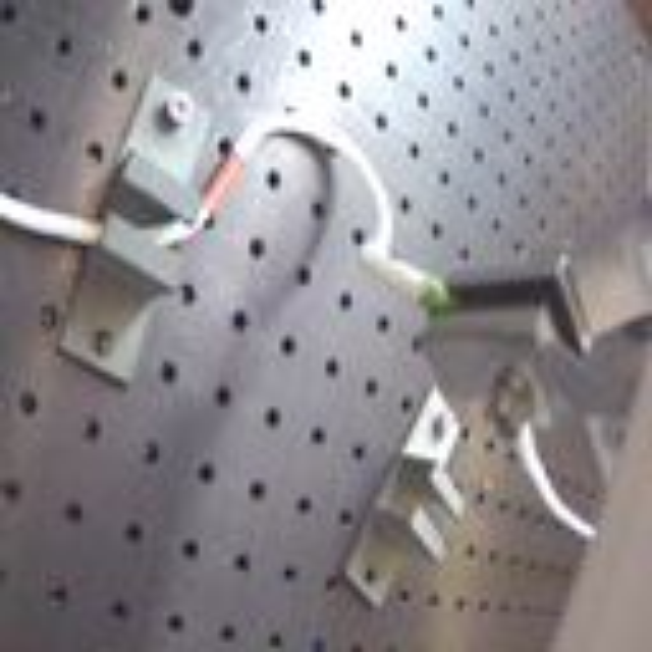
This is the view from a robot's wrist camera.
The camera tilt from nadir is 35 degrees.
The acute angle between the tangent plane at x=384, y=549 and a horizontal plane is 1 degree.
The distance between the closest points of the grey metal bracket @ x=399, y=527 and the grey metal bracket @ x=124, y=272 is 12 cm.
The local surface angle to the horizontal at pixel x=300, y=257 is 0 degrees.
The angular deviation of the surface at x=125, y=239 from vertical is 84 degrees.
